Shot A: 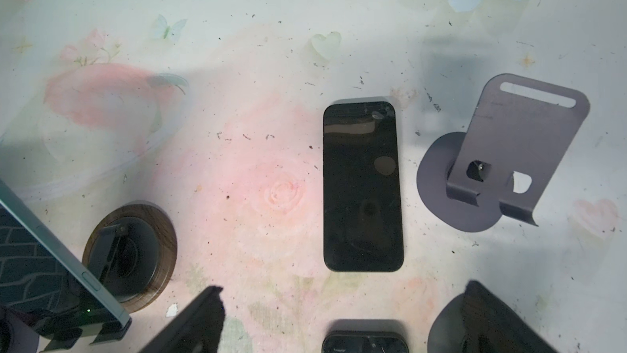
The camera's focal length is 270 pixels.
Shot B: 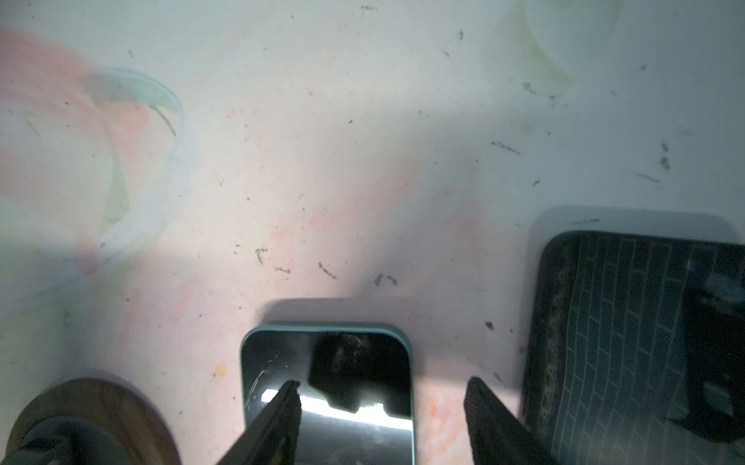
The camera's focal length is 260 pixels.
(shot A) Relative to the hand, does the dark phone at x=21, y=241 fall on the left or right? The dark phone at x=21, y=241 lies to the gripper's left.
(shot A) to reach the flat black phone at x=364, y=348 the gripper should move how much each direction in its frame The three-part move needed to put the fingertips on the flat black phone at x=364, y=348 is 2.3cm to the right, 15.2cm down and 6.5cm forward.
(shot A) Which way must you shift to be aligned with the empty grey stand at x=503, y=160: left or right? To reach the empty grey stand at x=503, y=160, the hand has to go right.
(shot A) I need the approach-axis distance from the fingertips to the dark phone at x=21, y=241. The along-axis distance from the fingertips to the dark phone at x=21, y=241 works out to 6.2cm.
